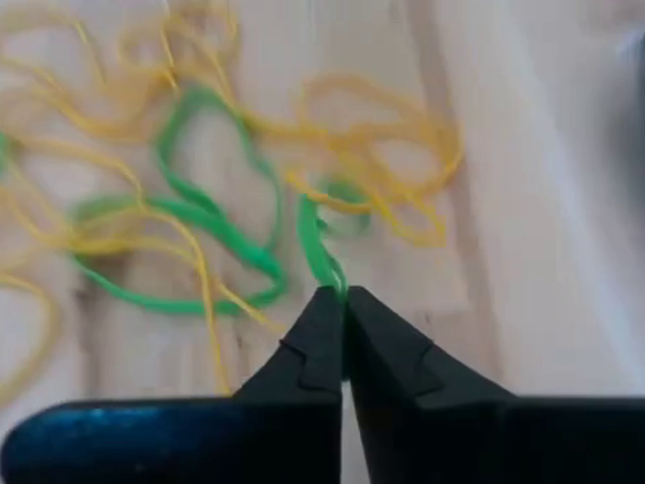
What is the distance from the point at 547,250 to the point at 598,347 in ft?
0.116

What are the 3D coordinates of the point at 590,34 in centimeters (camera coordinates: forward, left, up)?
(21.1, -12.7, 9.9)

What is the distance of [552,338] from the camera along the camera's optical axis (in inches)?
5.71

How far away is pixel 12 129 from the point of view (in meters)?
0.162

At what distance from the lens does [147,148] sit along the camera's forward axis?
0.163 meters

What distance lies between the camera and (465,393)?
0.061 meters

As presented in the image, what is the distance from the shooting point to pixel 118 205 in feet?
0.497

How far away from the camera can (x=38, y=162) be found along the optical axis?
0.157 metres

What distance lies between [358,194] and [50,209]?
0.109 meters

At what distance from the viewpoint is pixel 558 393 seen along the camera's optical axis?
0.452 ft

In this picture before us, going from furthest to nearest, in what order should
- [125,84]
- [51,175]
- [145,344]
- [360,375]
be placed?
[125,84], [51,175], [145,344], [360,375]

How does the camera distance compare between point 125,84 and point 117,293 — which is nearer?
point 117,293

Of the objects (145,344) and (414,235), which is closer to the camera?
(145,344)

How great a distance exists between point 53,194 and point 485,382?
0.502 feet

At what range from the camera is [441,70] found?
19.3 cm

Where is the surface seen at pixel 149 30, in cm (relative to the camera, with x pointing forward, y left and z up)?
(19.0, 7.7, 9.4)

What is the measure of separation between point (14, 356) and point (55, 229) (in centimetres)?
4.3

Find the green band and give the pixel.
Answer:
[324, 269]
